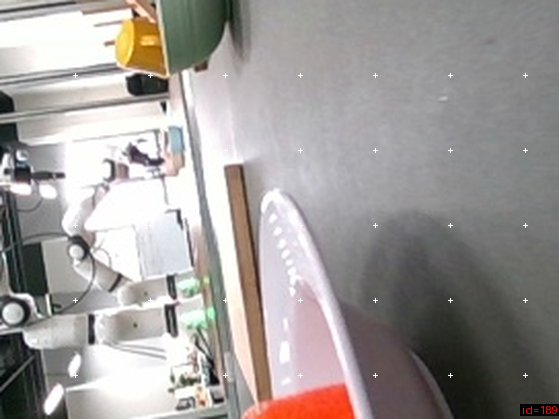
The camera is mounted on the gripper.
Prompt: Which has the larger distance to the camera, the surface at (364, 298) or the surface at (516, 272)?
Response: The surface at (364, 298).

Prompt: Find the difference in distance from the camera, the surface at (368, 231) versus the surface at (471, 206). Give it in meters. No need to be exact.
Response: 0.10 m.

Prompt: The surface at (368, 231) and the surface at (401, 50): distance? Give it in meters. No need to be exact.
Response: 0.08 m.

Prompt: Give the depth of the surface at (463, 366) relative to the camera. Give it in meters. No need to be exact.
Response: 0.20 m.

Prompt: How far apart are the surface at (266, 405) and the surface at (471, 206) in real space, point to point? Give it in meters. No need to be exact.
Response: 0.09 m.

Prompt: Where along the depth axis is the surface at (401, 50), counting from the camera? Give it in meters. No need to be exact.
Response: 0.22 m.

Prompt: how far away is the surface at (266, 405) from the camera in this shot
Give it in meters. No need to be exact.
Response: 0.24 m.

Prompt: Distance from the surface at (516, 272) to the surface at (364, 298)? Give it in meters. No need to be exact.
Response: 0.15 m.

